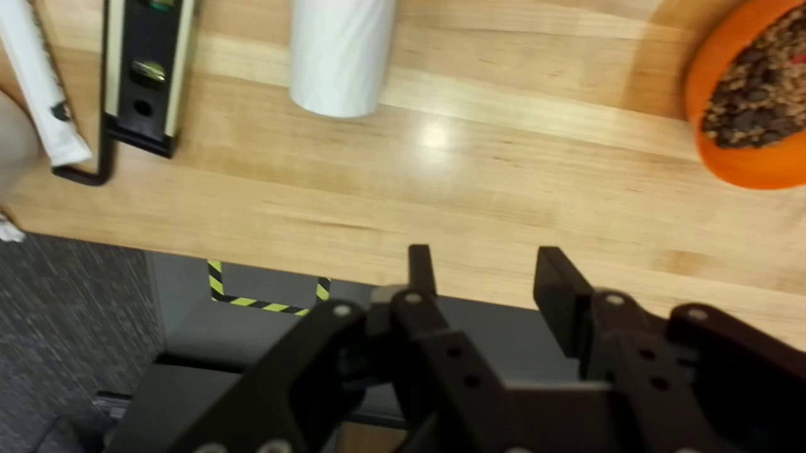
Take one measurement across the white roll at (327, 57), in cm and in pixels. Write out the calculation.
True size: about 5.0 cm
Opposite edges: (292, 56), (387, 59)
Size in pixels = sqrt((387 - 292)^2 + (59 - 56)^2) = 95 px
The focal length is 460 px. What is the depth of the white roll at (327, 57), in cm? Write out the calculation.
Depth = focal length * true size / size in pixels = 460 * 5.0 / 95 = 24.2 cm
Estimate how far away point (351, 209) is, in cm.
36.5
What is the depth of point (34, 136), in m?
0.330
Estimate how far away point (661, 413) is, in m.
0.077
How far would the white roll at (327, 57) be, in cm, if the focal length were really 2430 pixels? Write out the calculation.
Depth = focal length * true size / size in pixels = 2430 * 5.0 / 95 = 127.9 cm
